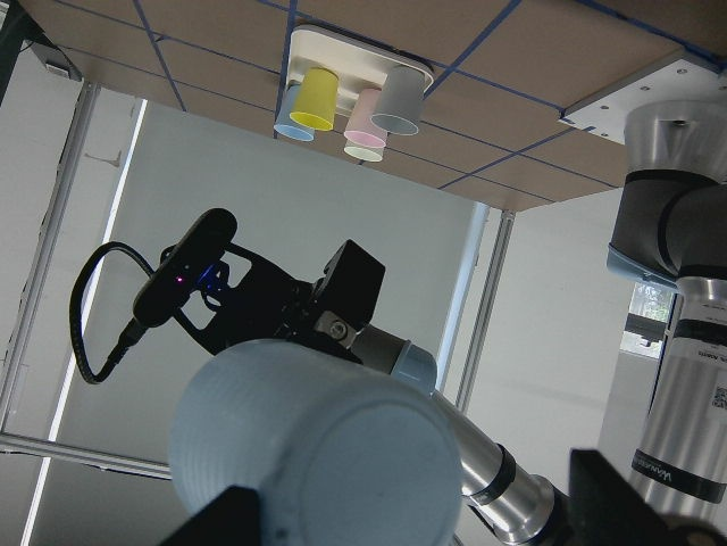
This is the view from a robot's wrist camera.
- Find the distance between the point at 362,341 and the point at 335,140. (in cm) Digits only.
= 89.4
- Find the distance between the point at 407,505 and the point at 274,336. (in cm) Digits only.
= 16.7
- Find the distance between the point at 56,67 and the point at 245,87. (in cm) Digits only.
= 57.1
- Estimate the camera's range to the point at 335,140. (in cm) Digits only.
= 126.9
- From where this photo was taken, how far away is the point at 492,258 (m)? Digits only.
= 1.541
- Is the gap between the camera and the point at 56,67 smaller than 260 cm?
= Yes
